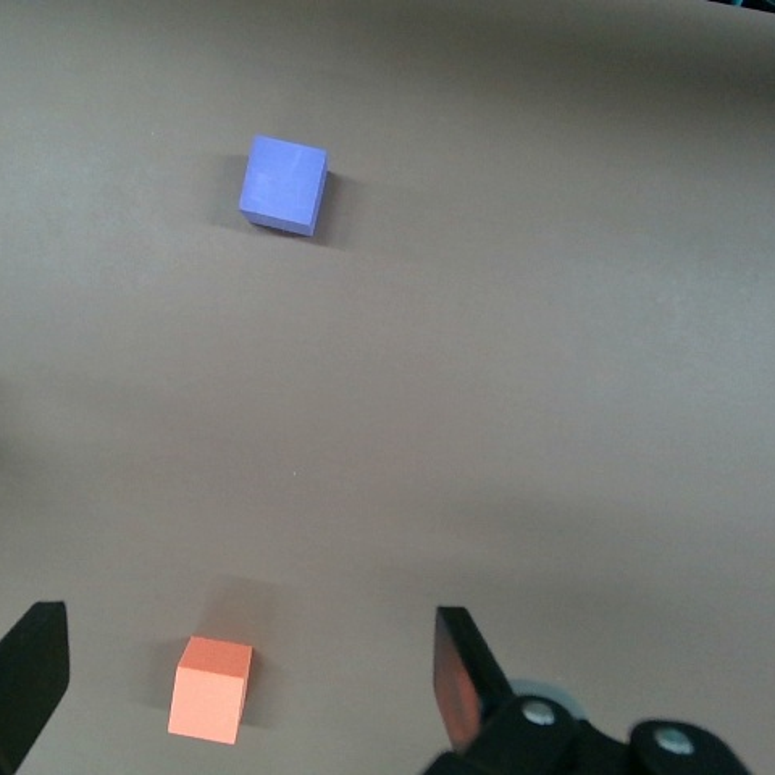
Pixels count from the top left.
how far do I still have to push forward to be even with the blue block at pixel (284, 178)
35.3 centimeters.

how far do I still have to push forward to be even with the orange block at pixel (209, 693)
35.5 centimeters.

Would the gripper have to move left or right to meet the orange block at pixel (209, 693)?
Left.

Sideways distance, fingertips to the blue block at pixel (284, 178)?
Right: 0.4 centimeters.

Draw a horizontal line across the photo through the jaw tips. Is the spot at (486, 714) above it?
No.

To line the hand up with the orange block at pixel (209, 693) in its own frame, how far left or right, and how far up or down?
Left: 6.4 centimeters and down: 24.9 centimeters.

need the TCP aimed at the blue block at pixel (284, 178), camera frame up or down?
Up.

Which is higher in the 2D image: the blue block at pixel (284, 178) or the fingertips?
The blue block at pixel (284, 178).

